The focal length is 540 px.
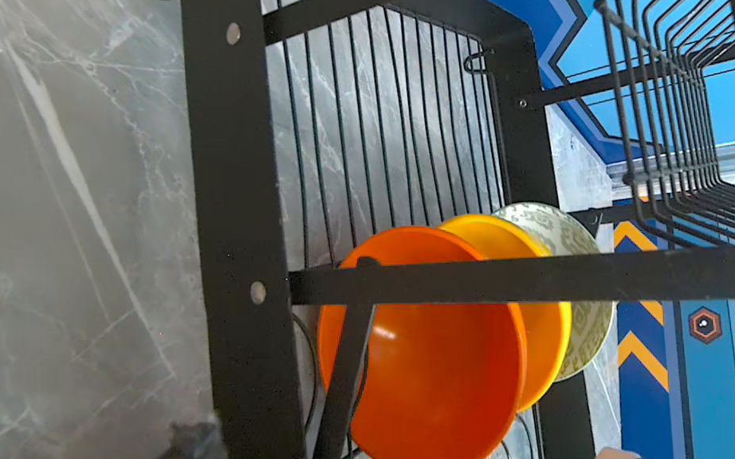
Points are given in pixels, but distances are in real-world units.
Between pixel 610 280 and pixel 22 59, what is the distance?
0.221 metres

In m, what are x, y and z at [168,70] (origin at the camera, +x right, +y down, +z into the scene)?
(-0.087, -0.070, 0.265)

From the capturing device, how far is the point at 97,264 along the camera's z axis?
0.241 meters

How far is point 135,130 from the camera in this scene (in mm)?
253

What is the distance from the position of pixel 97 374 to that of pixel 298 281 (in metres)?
0.080

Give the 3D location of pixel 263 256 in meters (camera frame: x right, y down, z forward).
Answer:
(-0.038, 0.008, 0.230)

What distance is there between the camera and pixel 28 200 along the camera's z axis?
0.225 metres

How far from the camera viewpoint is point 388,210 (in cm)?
36.6

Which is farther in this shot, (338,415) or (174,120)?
(174,120)

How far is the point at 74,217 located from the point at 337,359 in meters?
0.112

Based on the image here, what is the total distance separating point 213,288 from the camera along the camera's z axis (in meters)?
0.253

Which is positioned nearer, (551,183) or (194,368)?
(194,368)

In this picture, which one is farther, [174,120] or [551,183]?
[551,183]

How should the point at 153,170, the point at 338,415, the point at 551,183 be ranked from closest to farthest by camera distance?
1. the point at 338,415
2. the point at 153,170
3. the point at 551,183

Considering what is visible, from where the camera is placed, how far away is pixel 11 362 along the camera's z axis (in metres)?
0.221

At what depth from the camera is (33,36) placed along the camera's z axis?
8.96 inches

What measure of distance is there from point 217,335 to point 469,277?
0.127 meters

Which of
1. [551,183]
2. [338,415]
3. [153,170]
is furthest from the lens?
[551,183]

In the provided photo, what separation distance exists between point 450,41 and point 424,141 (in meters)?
0.099

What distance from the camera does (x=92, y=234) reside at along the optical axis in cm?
24.0

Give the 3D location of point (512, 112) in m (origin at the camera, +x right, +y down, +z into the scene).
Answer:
(0.125, -0.094, 0.440)

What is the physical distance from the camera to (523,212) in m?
0.306

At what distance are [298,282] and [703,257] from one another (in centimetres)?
15.0
